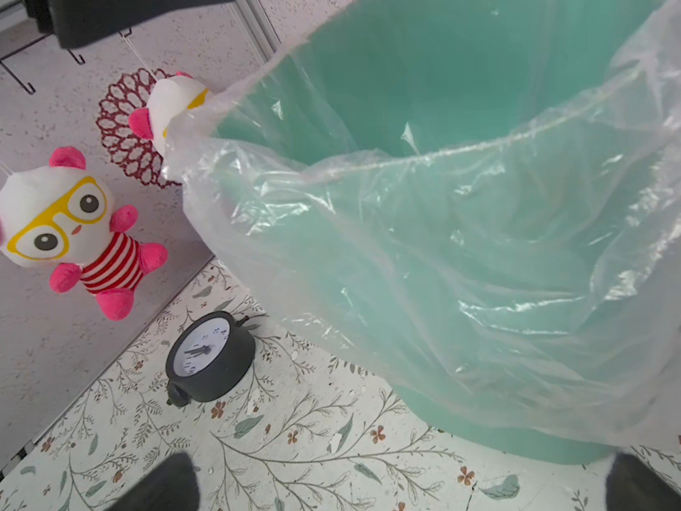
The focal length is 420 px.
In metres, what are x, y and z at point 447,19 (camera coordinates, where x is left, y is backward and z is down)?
(-0.077, -0.284, -0.156)

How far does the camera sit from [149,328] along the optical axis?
68.5 cm

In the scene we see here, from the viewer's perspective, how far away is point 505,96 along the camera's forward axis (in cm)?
29.5

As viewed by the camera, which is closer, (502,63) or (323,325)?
(323,325)

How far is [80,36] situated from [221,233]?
0.278 feet

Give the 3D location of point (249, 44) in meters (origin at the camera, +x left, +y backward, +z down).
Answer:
(0.159, -0.784, -0.357)

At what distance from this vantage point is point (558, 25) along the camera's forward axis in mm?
244

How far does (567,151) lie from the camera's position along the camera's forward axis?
105 millimetres

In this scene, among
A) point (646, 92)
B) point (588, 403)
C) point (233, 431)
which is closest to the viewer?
point (646, 92)

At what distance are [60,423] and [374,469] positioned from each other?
0.455 meters

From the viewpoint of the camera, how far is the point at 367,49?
303 millimetres

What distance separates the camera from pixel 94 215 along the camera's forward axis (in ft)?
1.882

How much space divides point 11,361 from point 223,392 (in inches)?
13.77

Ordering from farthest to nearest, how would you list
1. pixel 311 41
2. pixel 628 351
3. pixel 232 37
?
pixel 232 37 > pixel 311 41 > pixel 628 351

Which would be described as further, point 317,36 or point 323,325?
point 317,36

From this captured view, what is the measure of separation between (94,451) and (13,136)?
38.3 cm

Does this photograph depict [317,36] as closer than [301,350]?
Yes

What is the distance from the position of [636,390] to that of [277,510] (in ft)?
1.004

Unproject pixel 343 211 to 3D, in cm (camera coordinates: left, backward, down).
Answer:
(-0.2, -13.4, -1.3)

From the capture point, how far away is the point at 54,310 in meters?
0.665

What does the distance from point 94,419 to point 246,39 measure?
0.603 m

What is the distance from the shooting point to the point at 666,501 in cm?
7.1

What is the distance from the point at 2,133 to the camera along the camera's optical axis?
1.953 ft
